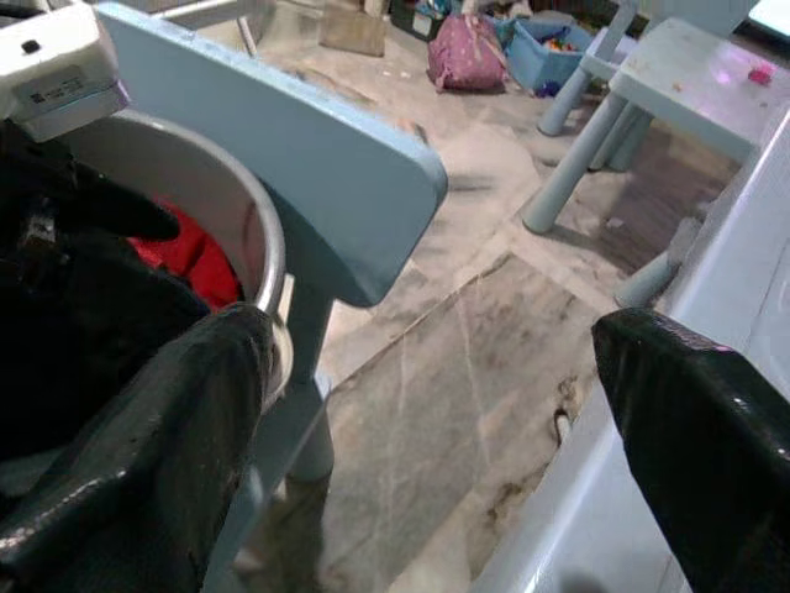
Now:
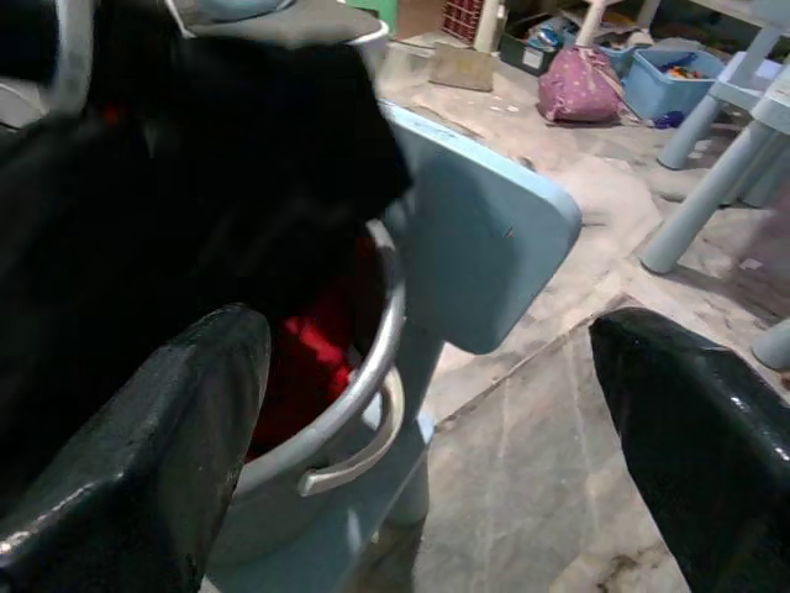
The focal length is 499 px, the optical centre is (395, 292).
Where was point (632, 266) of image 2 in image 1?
[516, 226]
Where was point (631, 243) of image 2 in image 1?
[515, 206]
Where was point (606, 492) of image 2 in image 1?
[495, 430]
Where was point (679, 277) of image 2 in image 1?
[556, 236]
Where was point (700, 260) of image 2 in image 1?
[574, 219]
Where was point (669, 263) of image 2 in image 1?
[548, 223]
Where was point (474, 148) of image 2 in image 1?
[345, 110]
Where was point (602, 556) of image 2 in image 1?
[492, 486]
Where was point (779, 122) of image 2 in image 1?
[630, 94]
